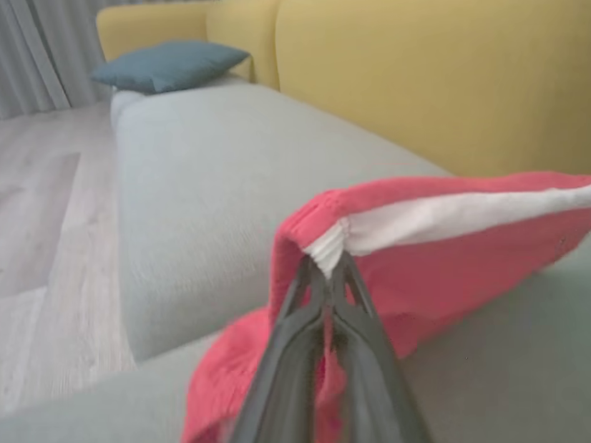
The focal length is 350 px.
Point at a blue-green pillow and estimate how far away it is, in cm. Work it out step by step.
Position in the image: (174, 66)
Endpoints: (91, 77), (248, 55)
Size in pixels = √((248 - 91)² + (77 - 55)²) = 159 px
Physical size ≈ 64.6 cm
Distance = focal length × physical size / size in pixels = 350 × 64.6 / 159 = 142.2 cm
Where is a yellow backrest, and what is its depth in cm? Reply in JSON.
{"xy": [489, 57], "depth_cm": 54.6}
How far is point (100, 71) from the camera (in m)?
1.394
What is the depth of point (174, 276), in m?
0.413
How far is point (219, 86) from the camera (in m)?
1.355
